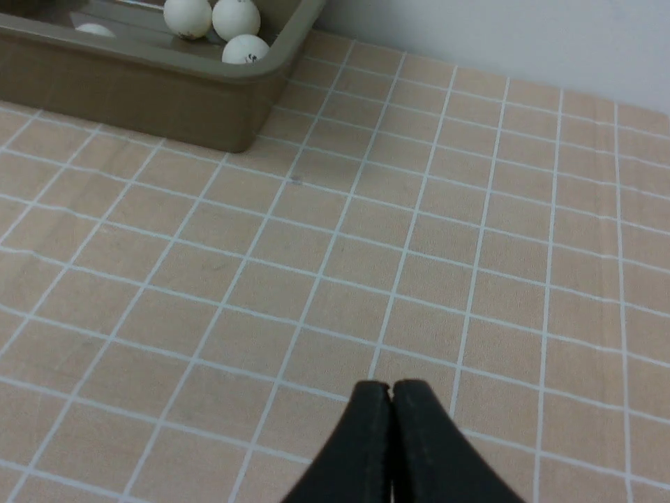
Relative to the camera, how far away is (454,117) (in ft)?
1.716

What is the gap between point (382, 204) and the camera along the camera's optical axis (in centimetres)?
44.7

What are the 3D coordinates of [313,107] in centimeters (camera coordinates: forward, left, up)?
(51.8, 1.7, 11.6)

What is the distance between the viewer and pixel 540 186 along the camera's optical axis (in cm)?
47.2

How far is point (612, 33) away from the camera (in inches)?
20.43

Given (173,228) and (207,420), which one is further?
(173,228)

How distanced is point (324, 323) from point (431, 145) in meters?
0.194

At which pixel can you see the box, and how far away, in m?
(85, 84), 0.444 m

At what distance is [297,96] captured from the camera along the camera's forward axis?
52.7 cm

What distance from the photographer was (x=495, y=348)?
0.370 meters

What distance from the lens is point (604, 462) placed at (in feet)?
1.069

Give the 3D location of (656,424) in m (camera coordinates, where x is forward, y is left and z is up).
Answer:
(0.343, -0.179, -0.096)

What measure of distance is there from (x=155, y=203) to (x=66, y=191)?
0.059m

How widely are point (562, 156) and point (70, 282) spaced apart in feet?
1.205

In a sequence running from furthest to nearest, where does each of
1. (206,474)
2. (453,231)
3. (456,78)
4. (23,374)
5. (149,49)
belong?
(456,78), (453,231), (149,49), (23,374), (206,474)

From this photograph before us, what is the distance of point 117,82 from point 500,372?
30.7 cm

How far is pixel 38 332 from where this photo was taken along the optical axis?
0.360 metres

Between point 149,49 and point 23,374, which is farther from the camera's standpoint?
point 149,49
